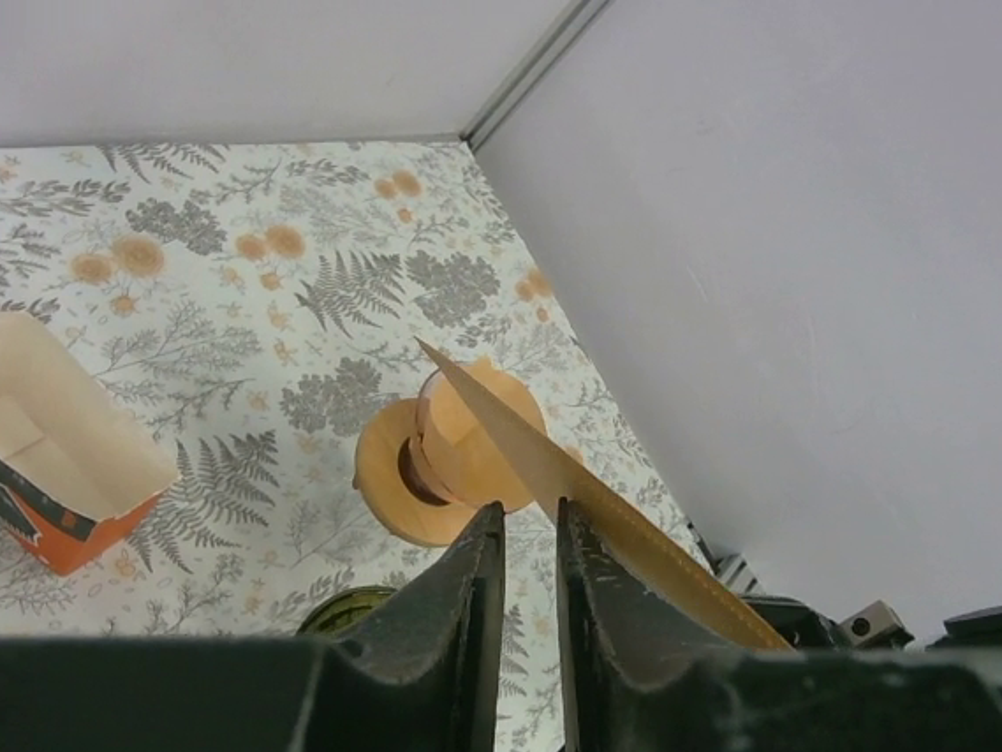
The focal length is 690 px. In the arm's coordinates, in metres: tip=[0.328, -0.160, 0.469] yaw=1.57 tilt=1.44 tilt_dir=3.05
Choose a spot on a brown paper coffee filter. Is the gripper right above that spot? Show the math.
Brown paper coffee filter: pixel (724, 608)
Where the gripper would land: (127, 738)
Error right in the picture ≈ 0.024 m
Error up in the picture ≈ -0.023 m, after correcting for the viewing angle (in raw pixels, the point is above the landing spot)
Picture right, in the arm's axes = (cos(yaw), sin(yaw)) = (cos(1.57), sin(1.57)) = (0.001, 1.000)
Picture up, in the arm's axes = (-sin(yaw), cos(yaw)) = (-1.000, 0.001)
Move = error right × picture right + error up × picture up = 0.024 × (0.001, 1.000) + (-0.023) × (-1.000, 0.001) = (0.023, 0.024) m
New position = tip + move = (0.328, -0.160) + (0.023, 0.024) = (0.351, -0.136) m
Distance to move = √(0.023² + 0.024²) = 0.033 m
Lined up (within 0.02 m)? 0.033 ≥ 0.02, so no
